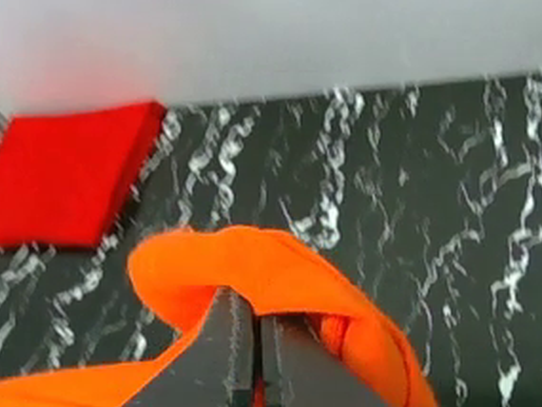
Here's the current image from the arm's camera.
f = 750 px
- what depth is the spot at (483, 329) at
Report lengths in mm. Digits only.
= 640
- Which of these two is further from the camera: the spot at (457, 19), the spot at (181, 115)?
= spot at (181, 115)
- i need the depth for the red t-shirt at pixel (59, 175)
Report lengths in mm. Digits only.
= 966
